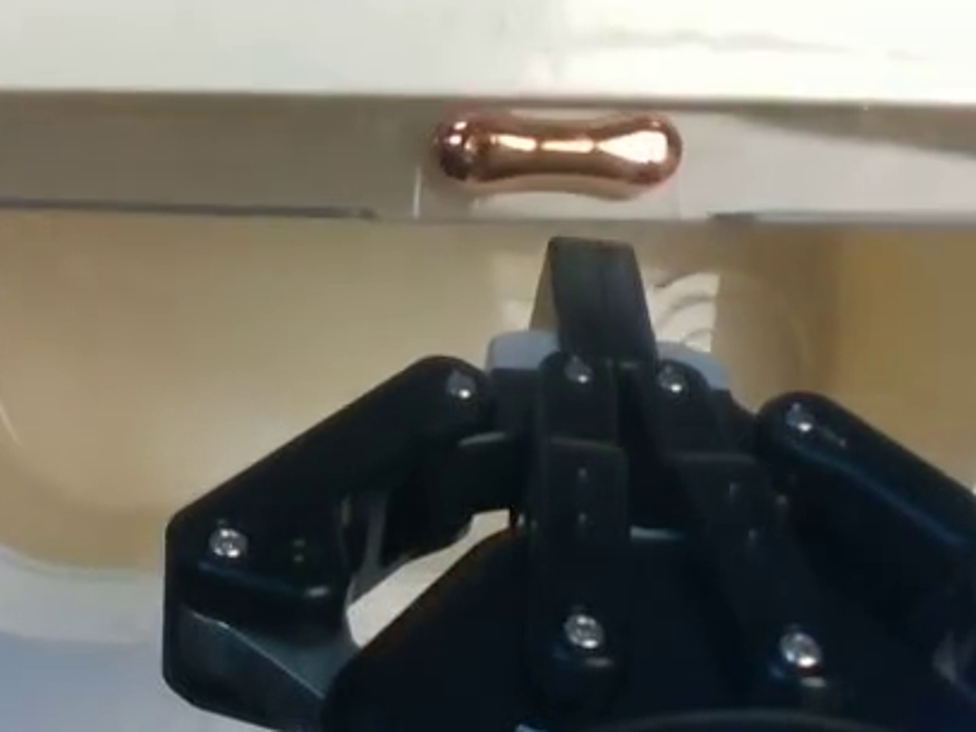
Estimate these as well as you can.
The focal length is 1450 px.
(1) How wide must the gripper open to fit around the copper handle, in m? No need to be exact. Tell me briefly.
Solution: The copper handle: about 0.01 m.
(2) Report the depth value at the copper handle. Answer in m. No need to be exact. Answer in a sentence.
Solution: I'd estimate 0.26 m.
